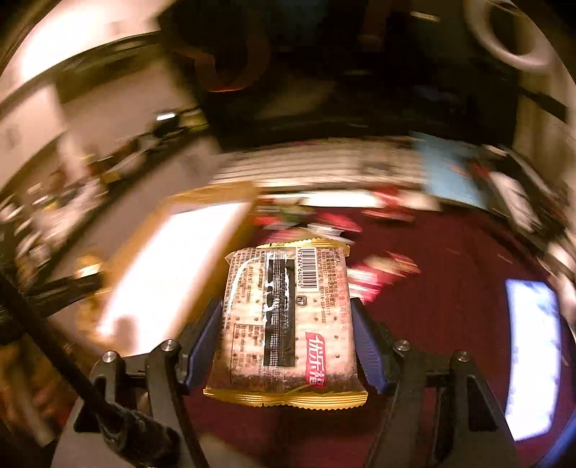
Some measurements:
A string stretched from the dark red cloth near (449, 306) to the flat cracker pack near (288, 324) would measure 163 mm.
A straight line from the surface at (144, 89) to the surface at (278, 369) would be 1963 mm long.
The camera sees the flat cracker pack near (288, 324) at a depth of 100 mm.
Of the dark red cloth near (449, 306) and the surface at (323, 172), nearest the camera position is the dark red cloth near (449, 306).
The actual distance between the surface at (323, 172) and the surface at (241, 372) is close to 326 mm.
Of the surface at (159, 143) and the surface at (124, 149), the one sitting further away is the surface at (159, 143).
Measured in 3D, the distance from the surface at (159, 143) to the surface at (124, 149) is 316 mm.
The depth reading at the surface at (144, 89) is 1141 mm.
